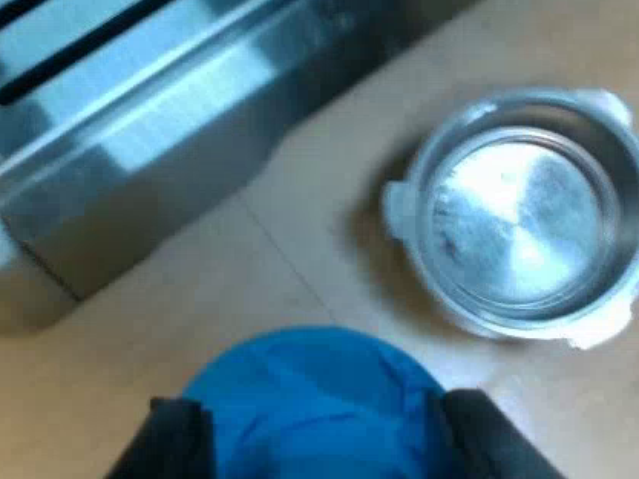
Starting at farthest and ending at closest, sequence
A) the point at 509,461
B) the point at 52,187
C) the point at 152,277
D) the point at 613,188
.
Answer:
the point at 152,277 > the point at 613,188 > the point at 52,187 > the point at 509,461

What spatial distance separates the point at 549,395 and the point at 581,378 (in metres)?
0.010

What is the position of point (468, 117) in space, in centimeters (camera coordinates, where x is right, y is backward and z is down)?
(3.6, -22.6, -3.0)

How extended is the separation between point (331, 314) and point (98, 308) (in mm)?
63

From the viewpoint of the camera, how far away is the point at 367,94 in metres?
0.268

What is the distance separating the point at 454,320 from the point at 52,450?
0.360 feet

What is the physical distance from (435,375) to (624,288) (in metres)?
0.059

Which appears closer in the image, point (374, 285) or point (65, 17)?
point (65, 17)

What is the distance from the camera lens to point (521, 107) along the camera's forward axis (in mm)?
230

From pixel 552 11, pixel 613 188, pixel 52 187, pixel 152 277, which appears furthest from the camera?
pixel 552 11

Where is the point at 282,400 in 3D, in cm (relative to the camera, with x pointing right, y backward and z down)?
(-0.5, -12.3, 2.2)

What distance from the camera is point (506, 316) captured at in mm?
227

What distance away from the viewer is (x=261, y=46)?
0.210 metres

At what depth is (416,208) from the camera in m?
0.223

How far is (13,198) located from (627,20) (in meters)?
0.184

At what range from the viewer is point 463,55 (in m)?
0.272

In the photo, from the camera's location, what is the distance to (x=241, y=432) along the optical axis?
0.388 feet

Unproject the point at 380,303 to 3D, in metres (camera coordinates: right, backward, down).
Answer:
(0.017, -0.256, 0.018)

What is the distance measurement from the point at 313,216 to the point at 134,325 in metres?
0.058

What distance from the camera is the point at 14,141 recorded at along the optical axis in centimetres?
19.9

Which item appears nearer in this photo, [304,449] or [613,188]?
[304,449]

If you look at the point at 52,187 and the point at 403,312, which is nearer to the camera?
the point at 52,187

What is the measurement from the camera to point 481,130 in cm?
23.8
